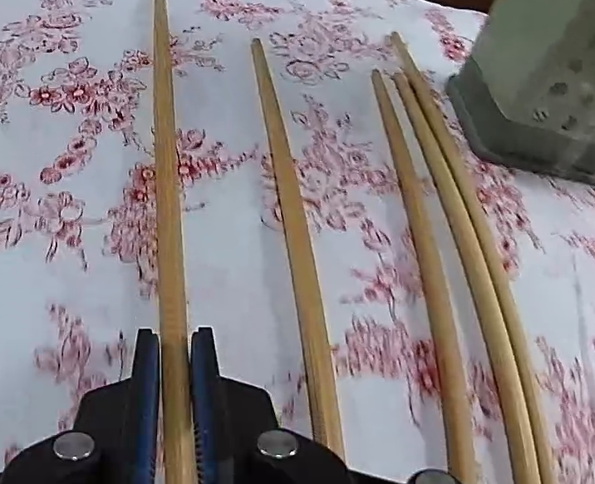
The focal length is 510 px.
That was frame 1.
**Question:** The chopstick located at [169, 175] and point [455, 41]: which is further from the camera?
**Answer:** point [455, 41]

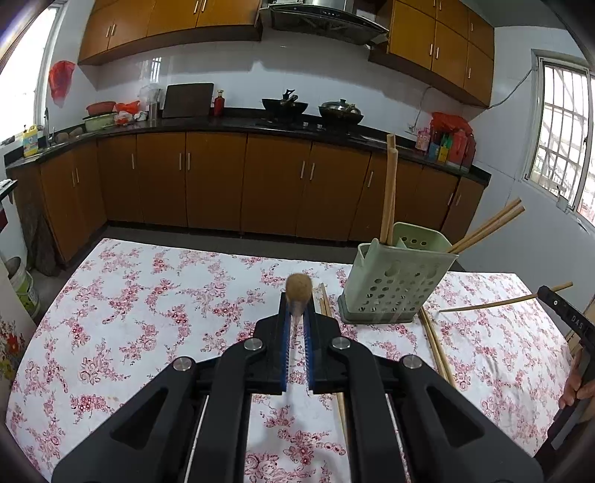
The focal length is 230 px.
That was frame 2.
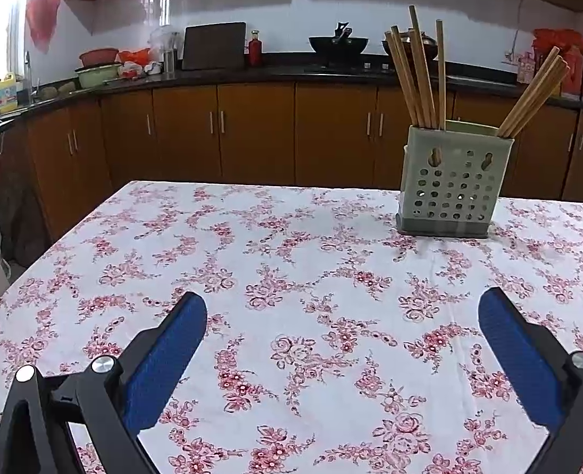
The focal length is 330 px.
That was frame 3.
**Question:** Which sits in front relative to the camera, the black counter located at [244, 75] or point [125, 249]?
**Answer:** point [125, 249]

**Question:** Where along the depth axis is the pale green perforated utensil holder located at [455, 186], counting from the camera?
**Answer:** 14.4 inches

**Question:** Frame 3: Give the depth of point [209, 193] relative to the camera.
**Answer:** 20.7 inches

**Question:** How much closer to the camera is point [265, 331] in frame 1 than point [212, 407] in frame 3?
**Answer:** 2.8 inches

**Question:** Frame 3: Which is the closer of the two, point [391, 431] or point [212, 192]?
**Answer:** point [391, 431]

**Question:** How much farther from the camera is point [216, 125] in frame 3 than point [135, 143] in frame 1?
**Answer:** 53.8 inches

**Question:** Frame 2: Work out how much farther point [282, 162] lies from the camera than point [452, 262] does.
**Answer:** 41.3 inches

